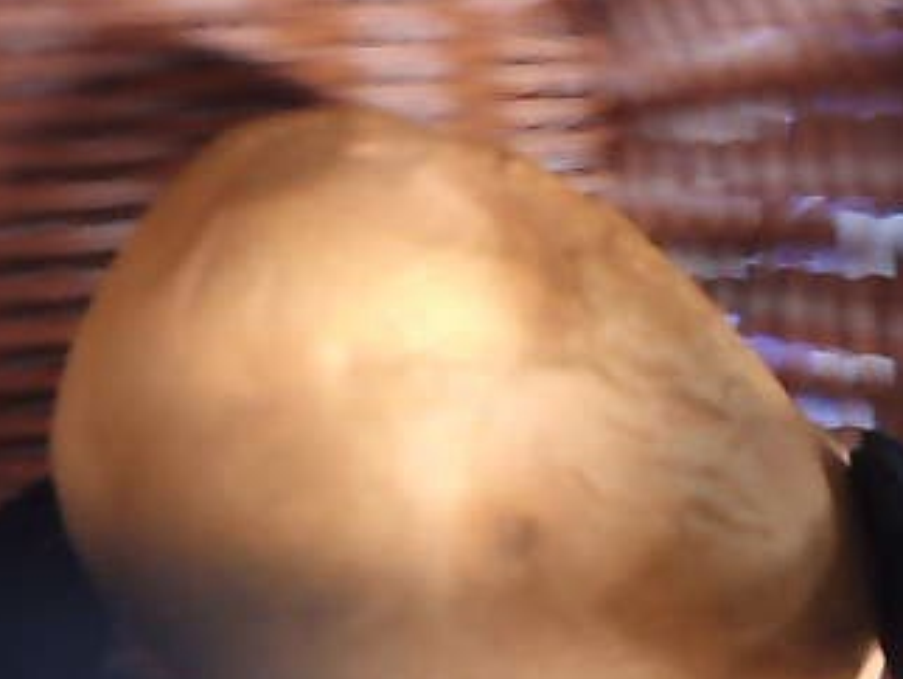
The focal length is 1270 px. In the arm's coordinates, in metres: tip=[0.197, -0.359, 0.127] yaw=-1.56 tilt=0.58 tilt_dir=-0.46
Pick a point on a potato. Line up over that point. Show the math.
Potato: pixel (436, 483)
Spot straight below the gripper: (491, 478)
Gap right in the picture ≈ -0.013 m
Gap up in the picture ≈ 0.001 m
Picture right, in the arm's axes = (cos(yaw), sin(yaw)) = (cos(-1.56), sin(-1.56)) = (0.011, -1.000)
Picture up, in the arm's axes = (-sin(yaw), cos(yaw)) = (1.000, 0.011)
Move = gap right × picture right + gap up × picture up = -0.013 × (0.011, -1.000) + 0.001 × (1.000, 0.011) = (0.001, 0.013) m
Target = tip + move = (0.197, -0.359) + (0.001, 0.013) = (0.198, -0.346) m
Distance to move = √(0.001² + 0.013²) = 0.013 m
Lined up already (within 0.02 m)? 0.013 < 0.02, so yes
